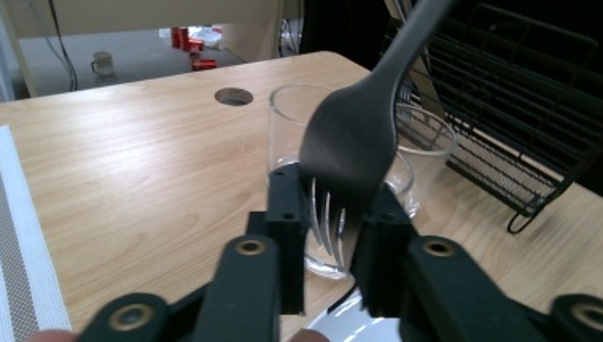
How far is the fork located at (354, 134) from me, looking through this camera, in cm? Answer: The camera is 8.7 cm from the fork located at (354, 134).
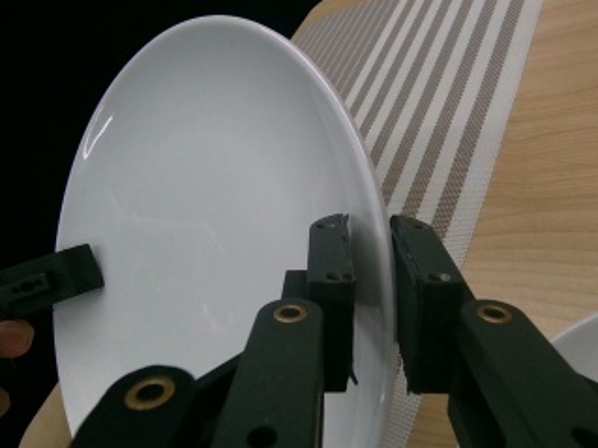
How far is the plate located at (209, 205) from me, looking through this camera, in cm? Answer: The camera is 17.6 cm from the plate located at (209, 205).
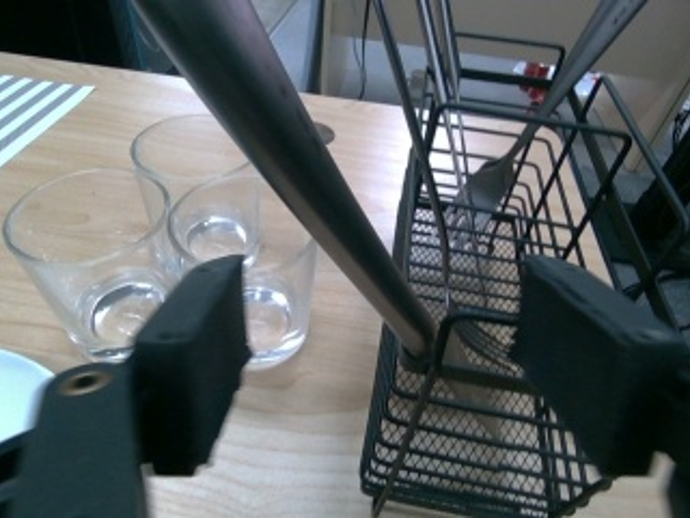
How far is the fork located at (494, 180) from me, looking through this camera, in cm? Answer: The camera is 28.8 cm from the fork located at (494, 180).
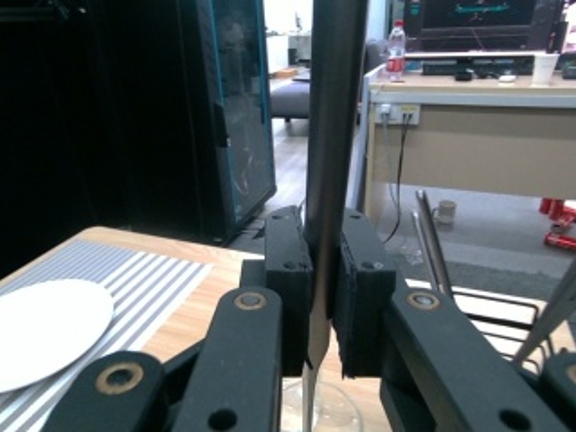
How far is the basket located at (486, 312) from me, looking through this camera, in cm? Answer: The camera is 50.2 cm from the basket located at (486, 312).
